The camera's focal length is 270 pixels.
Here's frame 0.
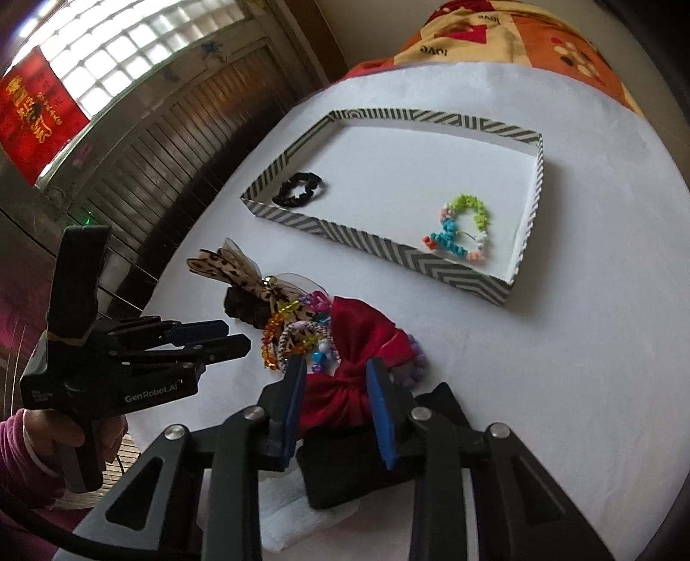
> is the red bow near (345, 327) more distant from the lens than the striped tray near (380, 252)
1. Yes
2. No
2
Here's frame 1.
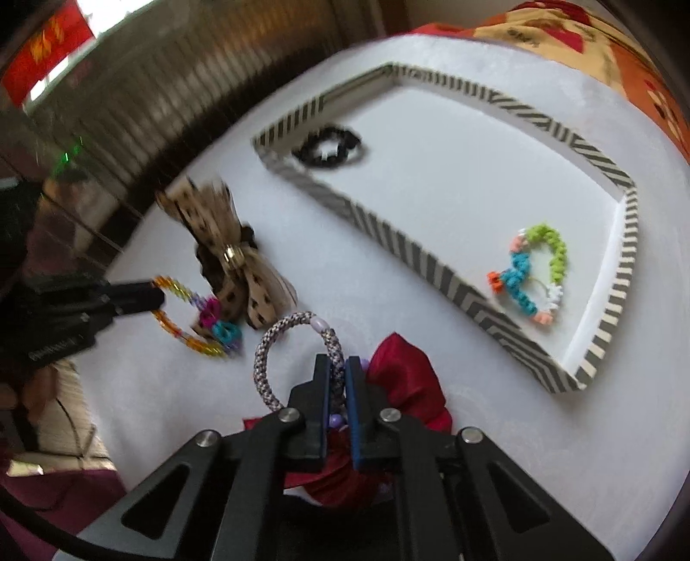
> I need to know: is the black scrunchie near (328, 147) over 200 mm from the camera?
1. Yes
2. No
1
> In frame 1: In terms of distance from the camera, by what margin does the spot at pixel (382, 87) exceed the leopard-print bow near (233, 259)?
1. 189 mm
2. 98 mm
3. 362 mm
2
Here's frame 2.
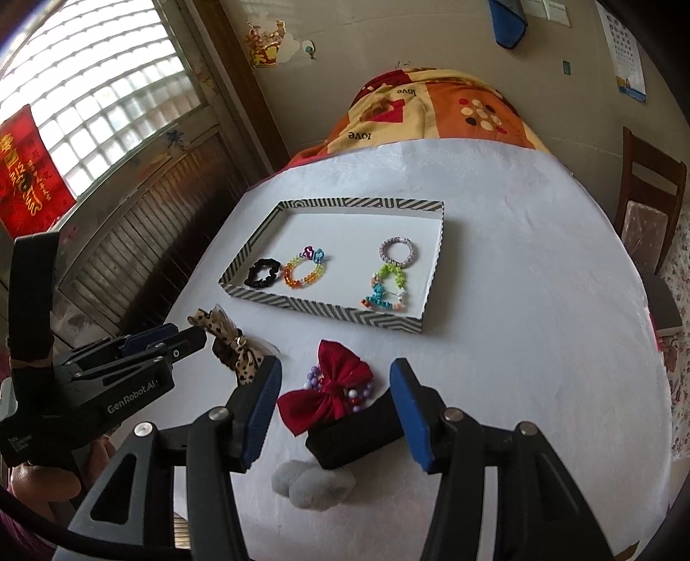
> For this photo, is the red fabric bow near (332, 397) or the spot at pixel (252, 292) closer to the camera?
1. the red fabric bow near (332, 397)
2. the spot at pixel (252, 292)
1
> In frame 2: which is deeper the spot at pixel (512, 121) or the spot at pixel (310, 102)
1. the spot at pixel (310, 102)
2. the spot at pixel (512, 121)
1
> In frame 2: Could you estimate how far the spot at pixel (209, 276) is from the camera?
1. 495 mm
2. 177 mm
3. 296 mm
1
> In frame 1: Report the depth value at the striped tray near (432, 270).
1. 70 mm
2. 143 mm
2
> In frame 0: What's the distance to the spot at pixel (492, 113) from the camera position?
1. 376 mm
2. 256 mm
2
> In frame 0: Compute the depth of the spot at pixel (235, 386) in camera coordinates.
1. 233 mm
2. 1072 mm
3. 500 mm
1
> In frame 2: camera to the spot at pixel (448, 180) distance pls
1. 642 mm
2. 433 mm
2
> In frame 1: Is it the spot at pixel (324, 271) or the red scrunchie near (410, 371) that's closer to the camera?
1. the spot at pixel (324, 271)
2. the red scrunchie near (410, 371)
2
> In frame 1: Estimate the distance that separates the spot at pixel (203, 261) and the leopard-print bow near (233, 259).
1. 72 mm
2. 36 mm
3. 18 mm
2
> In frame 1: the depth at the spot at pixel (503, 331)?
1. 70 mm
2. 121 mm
2
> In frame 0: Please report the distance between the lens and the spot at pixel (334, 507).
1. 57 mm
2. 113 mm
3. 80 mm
2
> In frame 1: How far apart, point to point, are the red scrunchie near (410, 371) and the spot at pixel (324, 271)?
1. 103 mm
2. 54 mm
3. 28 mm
1
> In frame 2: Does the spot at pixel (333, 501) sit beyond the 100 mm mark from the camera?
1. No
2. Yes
2
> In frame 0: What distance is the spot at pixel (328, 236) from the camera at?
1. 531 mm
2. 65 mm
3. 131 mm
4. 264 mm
4
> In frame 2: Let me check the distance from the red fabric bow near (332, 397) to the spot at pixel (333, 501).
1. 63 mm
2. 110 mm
2
